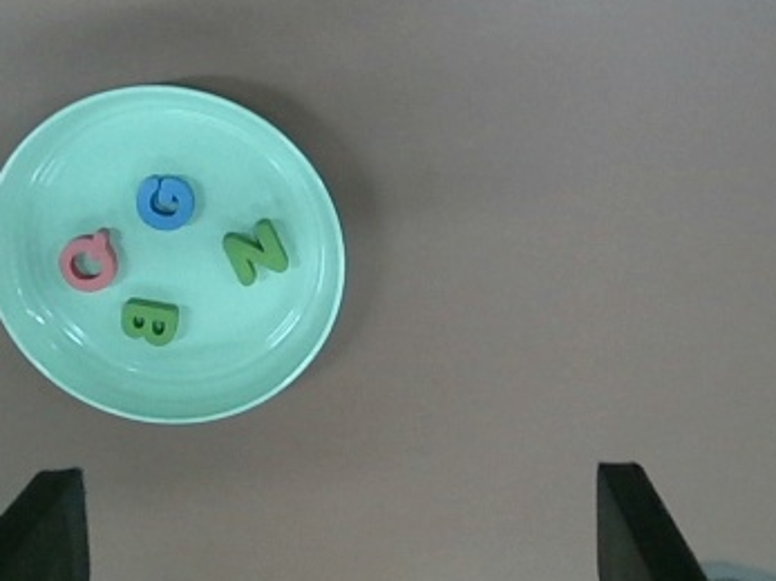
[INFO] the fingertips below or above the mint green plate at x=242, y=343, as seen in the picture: below
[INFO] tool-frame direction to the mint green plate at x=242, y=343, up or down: down
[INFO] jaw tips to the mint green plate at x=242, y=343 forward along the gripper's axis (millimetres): 336
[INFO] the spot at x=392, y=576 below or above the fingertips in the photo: below
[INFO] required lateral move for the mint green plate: left
